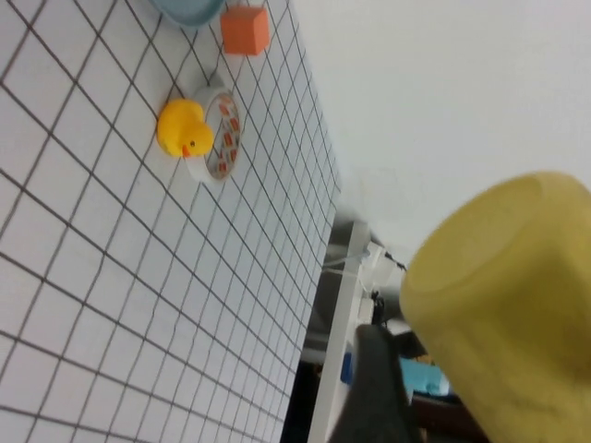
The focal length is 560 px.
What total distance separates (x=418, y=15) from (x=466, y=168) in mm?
290

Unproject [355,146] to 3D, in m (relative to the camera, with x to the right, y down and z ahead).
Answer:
(0.093, -0.130, 0.900)

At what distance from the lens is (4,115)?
0.970 ft

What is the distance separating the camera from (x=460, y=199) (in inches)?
37.28

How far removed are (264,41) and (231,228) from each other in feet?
0.621

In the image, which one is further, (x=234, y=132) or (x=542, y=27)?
(x=542, y=27)

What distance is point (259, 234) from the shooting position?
0.669m

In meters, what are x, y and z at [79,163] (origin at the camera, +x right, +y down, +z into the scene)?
(-0.137, -0.040, 0.354)

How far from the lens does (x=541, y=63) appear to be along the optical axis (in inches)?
26.55

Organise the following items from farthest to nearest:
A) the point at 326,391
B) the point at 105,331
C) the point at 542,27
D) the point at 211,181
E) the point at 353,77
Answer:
1. the point at 326,391
2. the point at 353,77
3. the point at 542,27
4. the point at 211,181
5. the point at 105,331

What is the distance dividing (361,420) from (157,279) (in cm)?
39.7

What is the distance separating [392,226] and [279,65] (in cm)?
50.2

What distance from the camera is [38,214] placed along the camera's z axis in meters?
0.326

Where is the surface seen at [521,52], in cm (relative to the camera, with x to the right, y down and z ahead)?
(26.3, -20.7, 66.8)

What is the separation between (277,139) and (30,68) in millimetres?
400

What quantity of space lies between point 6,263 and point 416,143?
65.9cm

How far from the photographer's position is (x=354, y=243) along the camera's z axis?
117.4cm

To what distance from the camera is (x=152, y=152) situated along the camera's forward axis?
16.93 inches

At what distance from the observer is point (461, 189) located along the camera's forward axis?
924 mm

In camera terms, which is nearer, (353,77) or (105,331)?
(105,331)

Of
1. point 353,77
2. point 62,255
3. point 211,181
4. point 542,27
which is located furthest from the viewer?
point 353,77

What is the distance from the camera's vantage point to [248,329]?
0.673 metres
